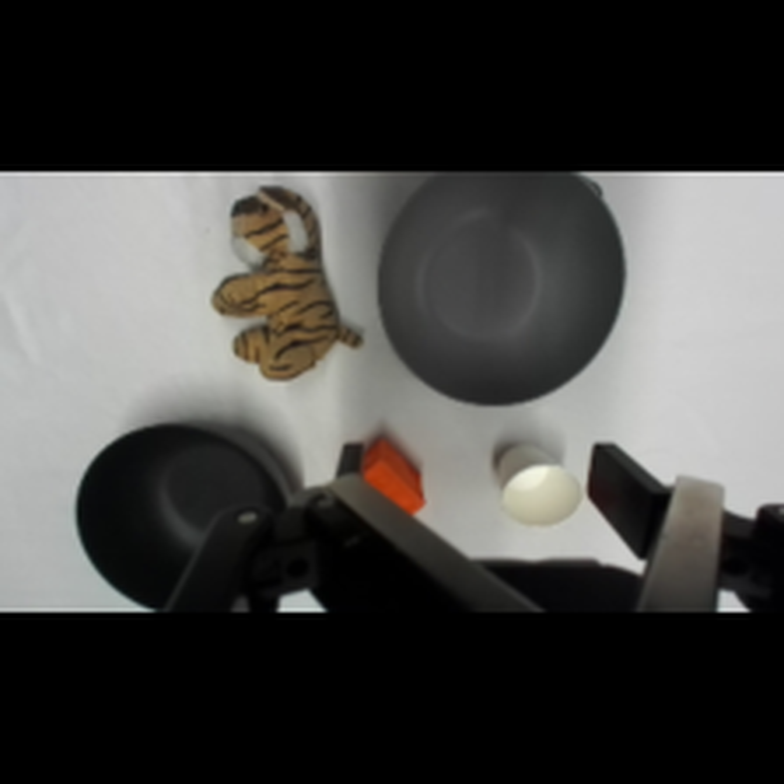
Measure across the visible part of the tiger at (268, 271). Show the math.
True size ≈ 12.5 cm
Opposite edges: (243, 202), (305, 369)
Apparent size = √((305 − 243)² + (369 − 202)²) = 178 px
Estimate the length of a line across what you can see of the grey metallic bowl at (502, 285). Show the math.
True size ≈ 17.9 cm
Opposite edges: (379, 288), (621, 288)
Apparent size = 621 − 379 = 242 px
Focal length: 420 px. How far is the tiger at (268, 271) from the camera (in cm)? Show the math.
Depth = focal length × true size / apparent size = 420 × 12.5 / 178 = 29.5 cm
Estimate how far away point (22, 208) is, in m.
0.34
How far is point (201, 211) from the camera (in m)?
0.34
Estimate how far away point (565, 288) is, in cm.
34.8
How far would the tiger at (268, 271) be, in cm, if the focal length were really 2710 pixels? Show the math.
Depth = focal length × true size / apparent size = 2710 × 12.5 / 178 = 190.3 cm
